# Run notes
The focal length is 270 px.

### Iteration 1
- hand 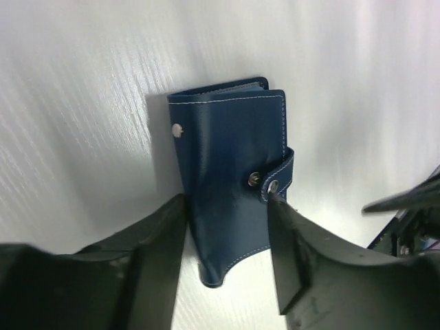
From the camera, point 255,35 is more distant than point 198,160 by 0.026 meters.
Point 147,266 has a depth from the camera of 0.078 meters.
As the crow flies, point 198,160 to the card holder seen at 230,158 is 0.019 meters.

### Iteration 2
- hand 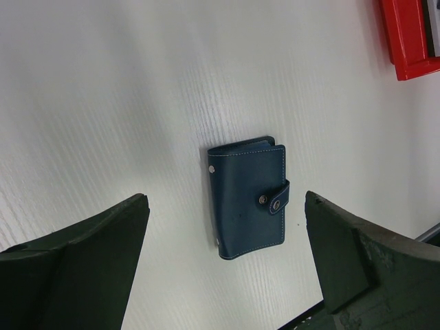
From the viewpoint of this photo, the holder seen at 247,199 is 0.248 meters away.
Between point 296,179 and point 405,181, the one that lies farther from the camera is point 405,181.

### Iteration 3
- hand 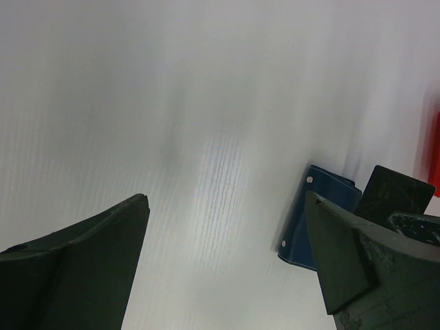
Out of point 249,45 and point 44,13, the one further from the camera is point 249,45.
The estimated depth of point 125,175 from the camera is 0.225 meters.
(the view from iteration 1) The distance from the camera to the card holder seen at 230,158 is 0.143 meters.
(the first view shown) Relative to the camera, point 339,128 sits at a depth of 0.235 meters.
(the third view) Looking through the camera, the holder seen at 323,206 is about 0.119 meters away.
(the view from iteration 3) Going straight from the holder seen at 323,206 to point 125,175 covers 0.165 meters.
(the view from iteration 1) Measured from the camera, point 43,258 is 0.039 meters away.
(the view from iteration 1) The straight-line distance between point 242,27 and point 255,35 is 0.011 meters.
